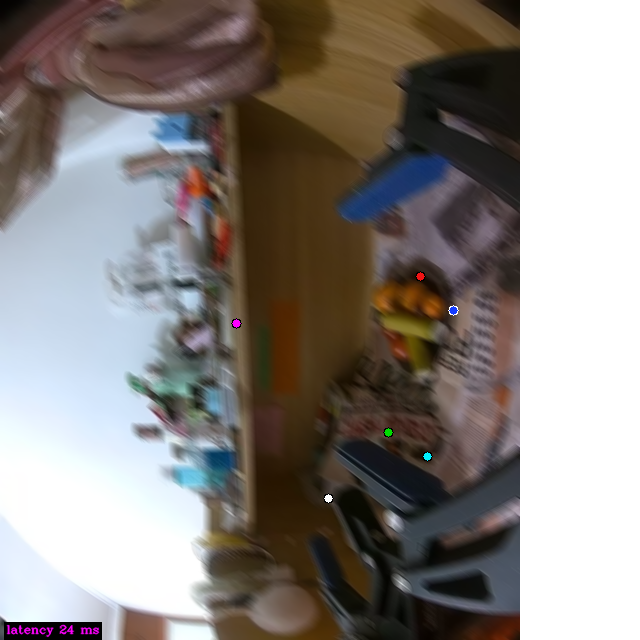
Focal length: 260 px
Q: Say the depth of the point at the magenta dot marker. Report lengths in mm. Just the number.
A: 297
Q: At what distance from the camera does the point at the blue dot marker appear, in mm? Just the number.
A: 329
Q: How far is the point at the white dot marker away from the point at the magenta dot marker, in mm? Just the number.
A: 508
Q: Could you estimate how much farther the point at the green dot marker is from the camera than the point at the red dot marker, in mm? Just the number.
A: 64
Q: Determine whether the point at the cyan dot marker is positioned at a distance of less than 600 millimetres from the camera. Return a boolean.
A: True
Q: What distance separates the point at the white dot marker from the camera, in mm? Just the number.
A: 502
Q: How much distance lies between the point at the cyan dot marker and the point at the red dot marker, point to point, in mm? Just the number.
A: 335
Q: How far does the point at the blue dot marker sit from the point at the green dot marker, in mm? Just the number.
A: 285
